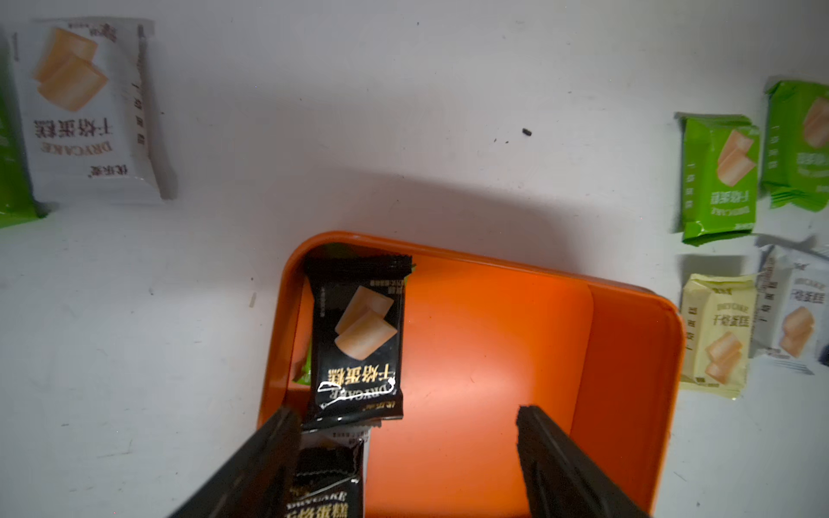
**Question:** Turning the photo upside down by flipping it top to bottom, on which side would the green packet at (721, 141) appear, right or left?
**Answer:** right

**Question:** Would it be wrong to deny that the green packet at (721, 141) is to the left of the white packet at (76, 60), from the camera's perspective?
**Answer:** no

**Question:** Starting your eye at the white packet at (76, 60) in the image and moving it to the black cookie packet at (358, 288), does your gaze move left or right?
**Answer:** right

